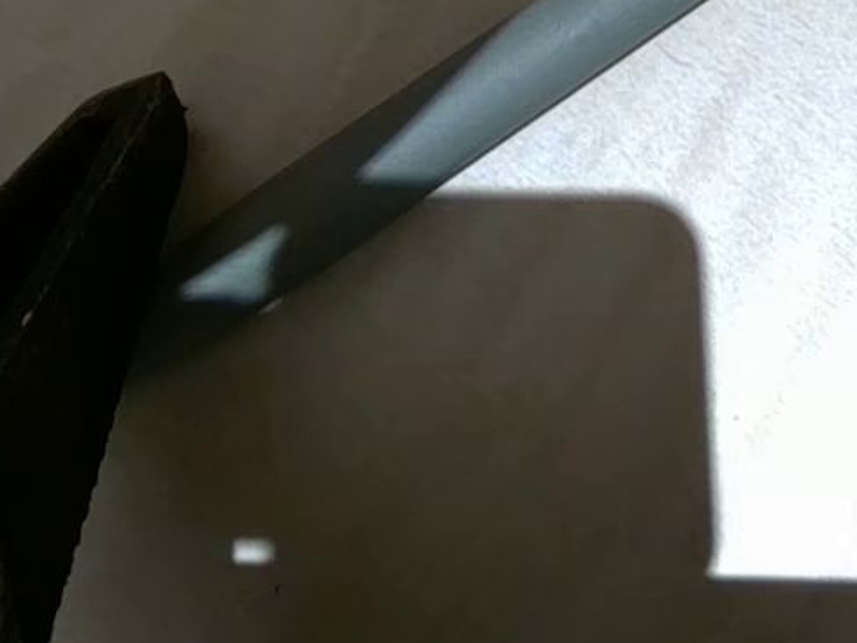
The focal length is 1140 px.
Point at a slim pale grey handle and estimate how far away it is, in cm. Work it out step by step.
Position in the image: (515, 72)
Opposite edges: (428, 72), (483, 153)
Apparent size = √((483 - 428)² + (153 - 72)²) = 98 px
Actual size ≈ 1.1 cm
Distance = focal length × actual size / apparent size = 1140 × 1.1 / 98 = 12.8 cm
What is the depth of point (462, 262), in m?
0.13
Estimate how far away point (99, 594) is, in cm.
12.5
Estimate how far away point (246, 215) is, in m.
0.13
